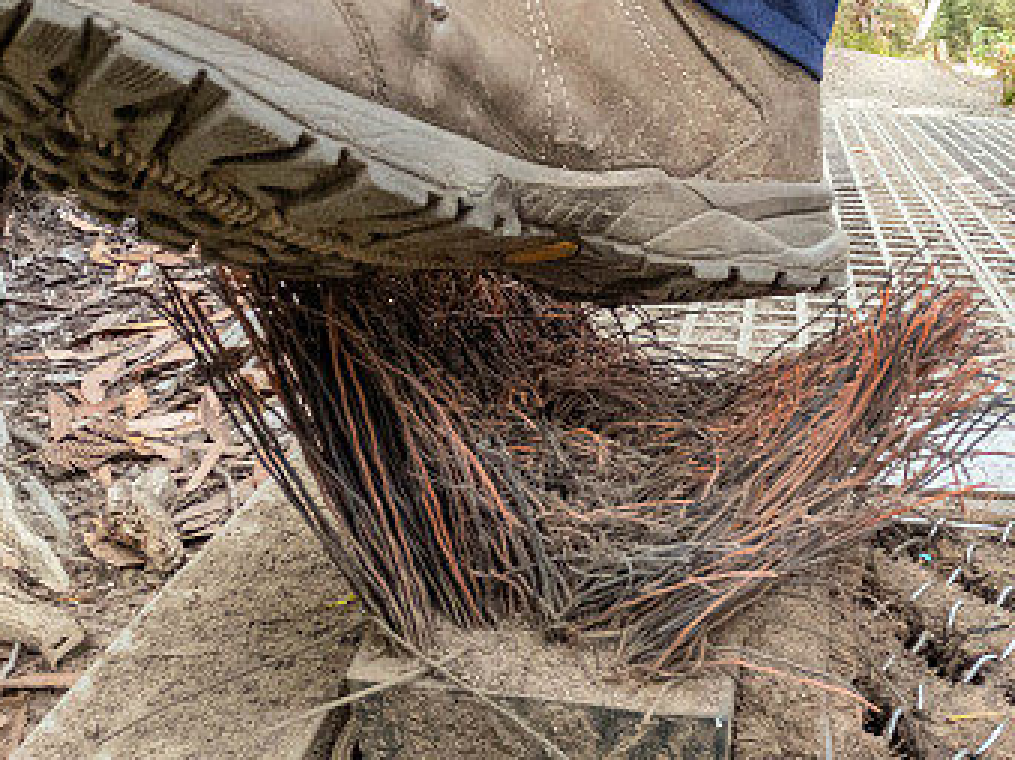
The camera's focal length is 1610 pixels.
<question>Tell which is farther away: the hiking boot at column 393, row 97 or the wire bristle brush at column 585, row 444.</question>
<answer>The wire bristle brush.</answer>
